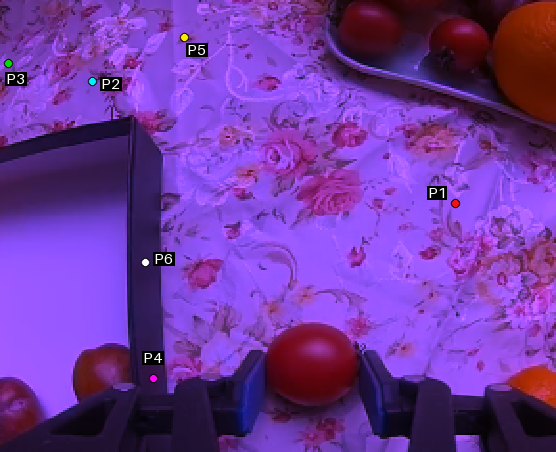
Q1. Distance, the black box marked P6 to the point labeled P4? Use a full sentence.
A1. The 3D distance between the black box marked P6 and the point labeled P4 comes to 4.6 centimetres.

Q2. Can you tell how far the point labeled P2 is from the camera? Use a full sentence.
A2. Looking through the camera, the point labeled P2 is about 21.2 centimetres away.

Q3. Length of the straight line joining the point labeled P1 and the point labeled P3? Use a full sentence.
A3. Between the point labeled P1 and the point labeled P3, the distance is 31.6 centimetres.

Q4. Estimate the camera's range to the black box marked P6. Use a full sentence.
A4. The camera sees the black box marked P6 at a depth of 15.2 centimetres.

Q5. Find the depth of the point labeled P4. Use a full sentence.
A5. The distance from the camera to the point labeled P4 is 14.2 centimetres.

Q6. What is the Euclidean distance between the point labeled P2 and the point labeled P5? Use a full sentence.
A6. Measured point to point, the point labeled P2 and the point labeled P5 are 6.1 centimetres apart.

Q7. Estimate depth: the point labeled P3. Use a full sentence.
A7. The point labeled P3 has a depth from the camera of 23.0 centimetres.

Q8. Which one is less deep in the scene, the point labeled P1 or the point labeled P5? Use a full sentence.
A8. The point labeled P1 and the point labeled P5 differ in depth, and the closer of them is the point labeled P1.

